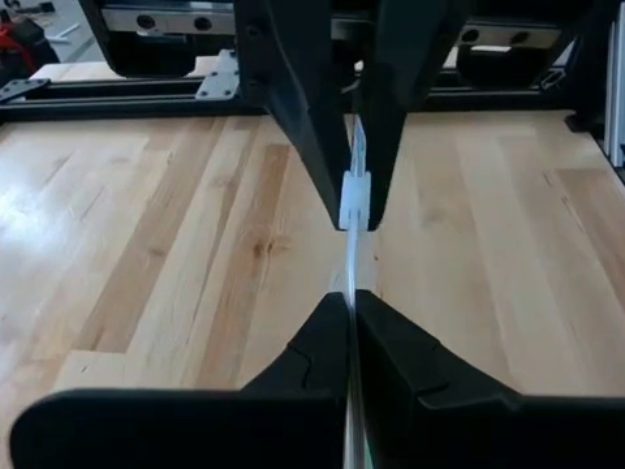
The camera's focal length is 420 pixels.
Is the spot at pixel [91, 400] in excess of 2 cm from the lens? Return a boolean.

True

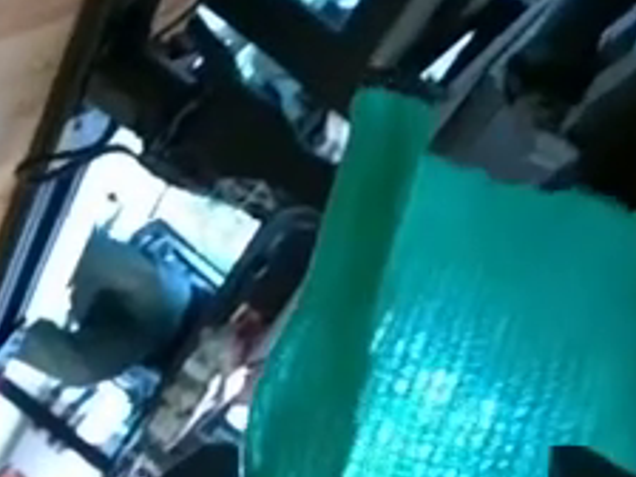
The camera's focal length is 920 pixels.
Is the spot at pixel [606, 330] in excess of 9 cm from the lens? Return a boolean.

True

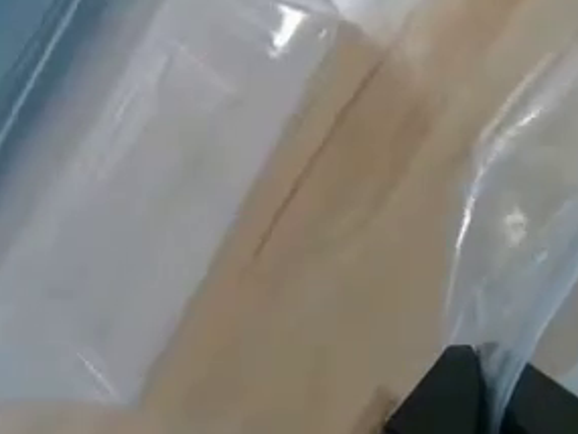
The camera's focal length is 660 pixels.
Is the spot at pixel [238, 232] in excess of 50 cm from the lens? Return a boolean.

False

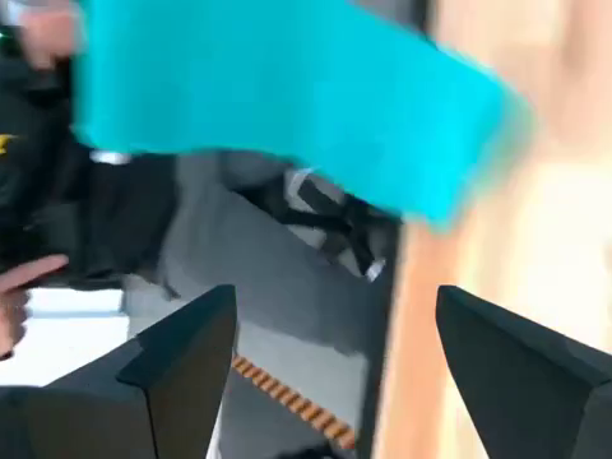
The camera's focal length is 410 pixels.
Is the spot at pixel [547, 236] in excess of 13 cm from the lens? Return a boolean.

True

